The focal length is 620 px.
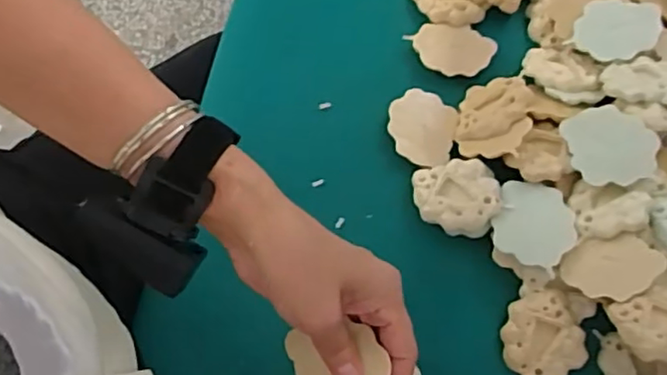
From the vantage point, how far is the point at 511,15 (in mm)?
539

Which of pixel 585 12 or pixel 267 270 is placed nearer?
pixel 267 270

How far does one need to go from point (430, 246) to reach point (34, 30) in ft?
0.99

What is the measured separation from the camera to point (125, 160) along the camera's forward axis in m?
0.31

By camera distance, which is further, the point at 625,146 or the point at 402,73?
the point at 402,73

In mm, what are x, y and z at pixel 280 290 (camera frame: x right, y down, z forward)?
(-27, 51, 309)

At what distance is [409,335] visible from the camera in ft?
1.09

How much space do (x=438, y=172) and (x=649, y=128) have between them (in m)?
0.15

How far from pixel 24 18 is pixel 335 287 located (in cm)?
19.8

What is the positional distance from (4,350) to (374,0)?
0.44m

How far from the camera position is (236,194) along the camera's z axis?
0.31 metres

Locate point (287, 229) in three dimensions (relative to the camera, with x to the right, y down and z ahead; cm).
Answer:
(-2.3, 2.1, 30.4)

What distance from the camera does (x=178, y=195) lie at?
12.18 inches

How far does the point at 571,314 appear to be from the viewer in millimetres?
441

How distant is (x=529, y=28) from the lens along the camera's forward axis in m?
0.54

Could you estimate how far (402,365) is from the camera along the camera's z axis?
0.34 metres

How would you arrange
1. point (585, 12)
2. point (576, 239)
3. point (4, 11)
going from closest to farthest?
1. point (4, 11)
2. point (576, 239)
3. point (585, 12)

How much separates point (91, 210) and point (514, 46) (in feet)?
1.22

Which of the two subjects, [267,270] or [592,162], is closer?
[267,270]

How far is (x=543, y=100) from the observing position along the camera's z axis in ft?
1.59

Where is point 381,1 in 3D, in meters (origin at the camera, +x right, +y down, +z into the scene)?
(0.042, -0.165, 0.548)

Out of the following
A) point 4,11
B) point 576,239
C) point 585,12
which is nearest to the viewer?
point 4,11

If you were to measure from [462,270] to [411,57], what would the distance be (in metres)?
0.18
